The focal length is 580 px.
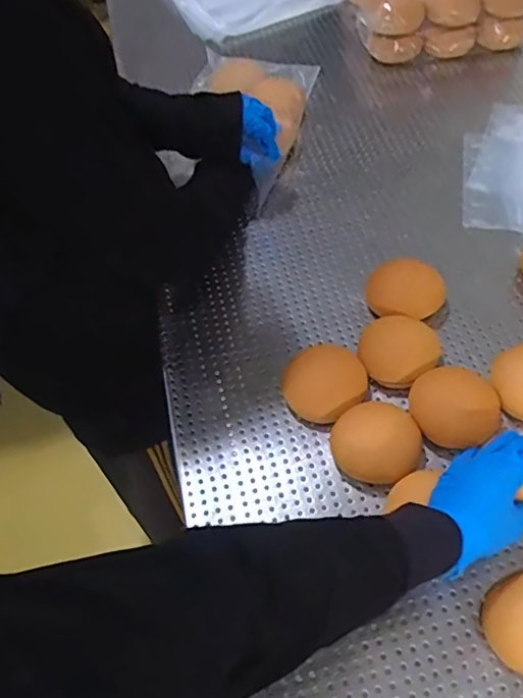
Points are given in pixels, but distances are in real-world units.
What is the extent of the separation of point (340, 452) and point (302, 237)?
1.193 feet

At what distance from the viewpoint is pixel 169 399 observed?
728 millimetres

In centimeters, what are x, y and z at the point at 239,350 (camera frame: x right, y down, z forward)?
(-2.8, 0.3, 77.7)

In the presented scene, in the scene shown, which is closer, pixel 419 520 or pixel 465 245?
pixel 419 520

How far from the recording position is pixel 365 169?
0.968 m

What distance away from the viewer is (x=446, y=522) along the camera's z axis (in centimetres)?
49.8

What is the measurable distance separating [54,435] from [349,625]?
4.449 feet

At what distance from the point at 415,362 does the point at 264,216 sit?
1.194ft

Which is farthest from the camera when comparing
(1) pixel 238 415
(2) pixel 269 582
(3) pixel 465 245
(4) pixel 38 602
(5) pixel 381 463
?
(3) pixel 465 245

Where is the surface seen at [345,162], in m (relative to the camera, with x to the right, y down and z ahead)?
(0.139, -0.303, 0.979)

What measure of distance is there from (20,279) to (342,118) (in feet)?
1.957

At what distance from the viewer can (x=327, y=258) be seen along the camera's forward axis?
2.819 ft

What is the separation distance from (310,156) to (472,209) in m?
0.280

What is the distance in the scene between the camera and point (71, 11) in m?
0.580

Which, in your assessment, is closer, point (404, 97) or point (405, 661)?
point (405, 661)

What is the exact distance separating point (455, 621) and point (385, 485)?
0.504 feet

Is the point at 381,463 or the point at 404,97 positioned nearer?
the point at 381,463

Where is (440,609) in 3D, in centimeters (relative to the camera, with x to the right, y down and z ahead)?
(17.9, 26.1, 55.4)

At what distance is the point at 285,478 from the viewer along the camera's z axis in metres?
0.661

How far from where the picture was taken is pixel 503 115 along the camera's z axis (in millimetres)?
1025

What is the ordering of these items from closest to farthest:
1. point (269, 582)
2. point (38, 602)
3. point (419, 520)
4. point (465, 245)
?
point (38, 602) → point (269, 582) → point (419, 520) → point (465, 245)

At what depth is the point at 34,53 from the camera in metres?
0.585

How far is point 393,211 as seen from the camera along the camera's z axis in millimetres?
899
